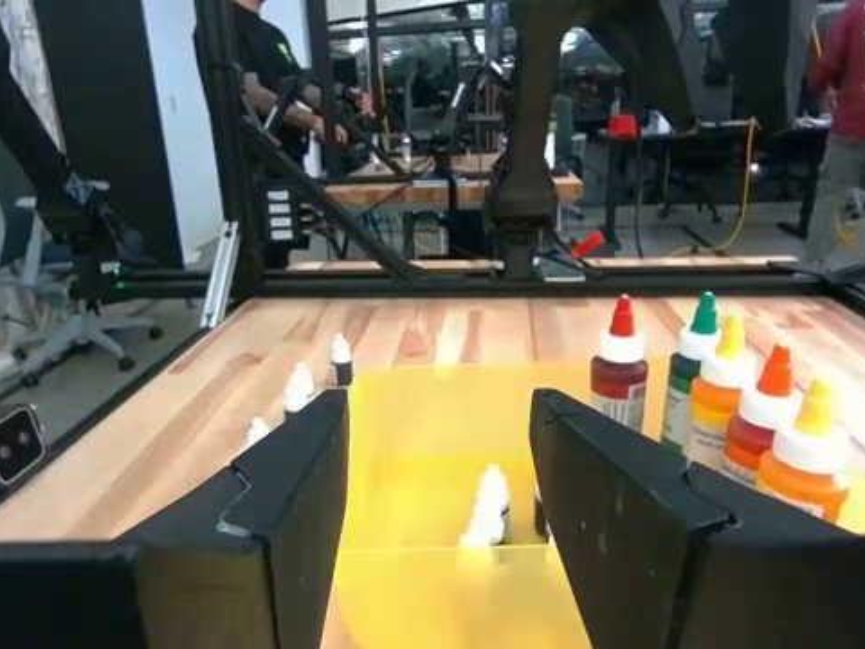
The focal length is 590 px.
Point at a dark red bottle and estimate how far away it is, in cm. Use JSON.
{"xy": [620, 368], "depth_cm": 36.5}
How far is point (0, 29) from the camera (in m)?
0.64
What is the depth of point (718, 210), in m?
4.65
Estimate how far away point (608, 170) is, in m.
4.41
